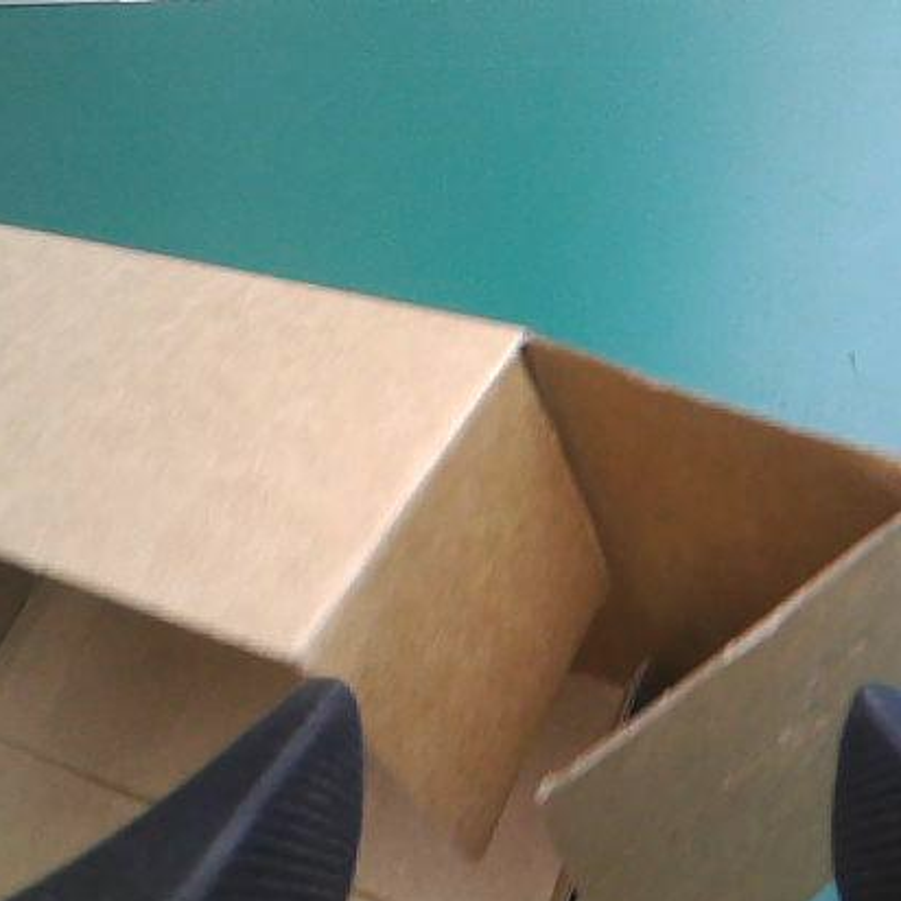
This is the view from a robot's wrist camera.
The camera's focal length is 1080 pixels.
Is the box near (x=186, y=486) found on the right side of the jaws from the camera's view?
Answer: nope
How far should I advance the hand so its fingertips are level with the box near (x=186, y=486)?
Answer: ~13.3 cm
